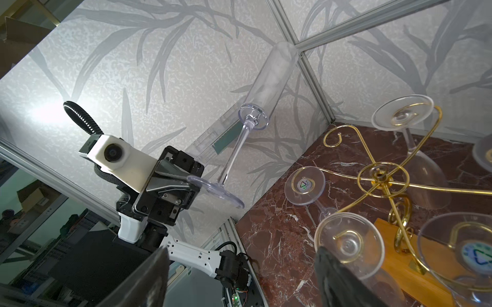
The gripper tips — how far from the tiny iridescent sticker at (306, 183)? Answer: About 8.9 inches.
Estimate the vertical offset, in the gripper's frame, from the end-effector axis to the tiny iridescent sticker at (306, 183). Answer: Down: 3.3 inches.
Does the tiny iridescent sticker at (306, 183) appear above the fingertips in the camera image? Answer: Yes.
